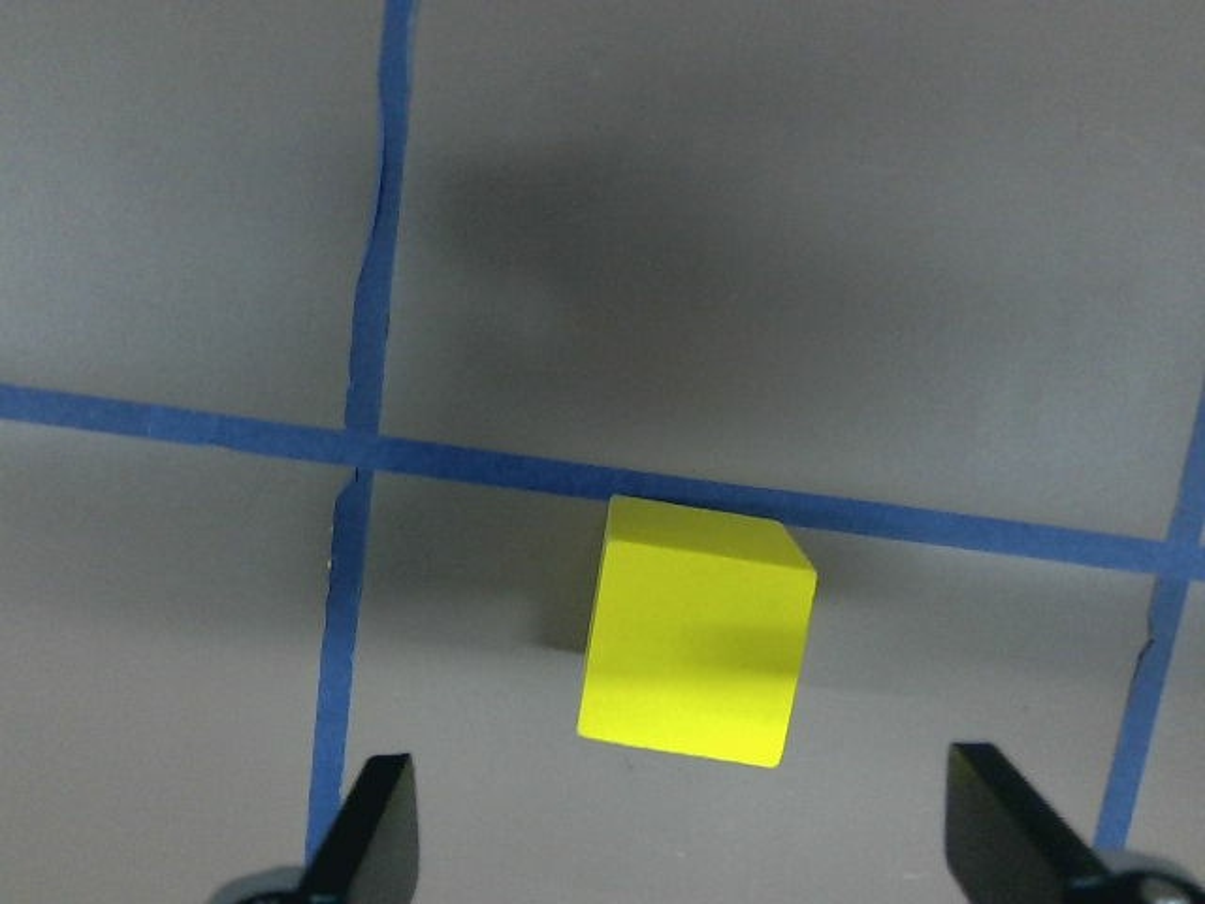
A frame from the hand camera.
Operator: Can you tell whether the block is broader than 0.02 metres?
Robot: yes
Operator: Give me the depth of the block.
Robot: around 0.190 metres
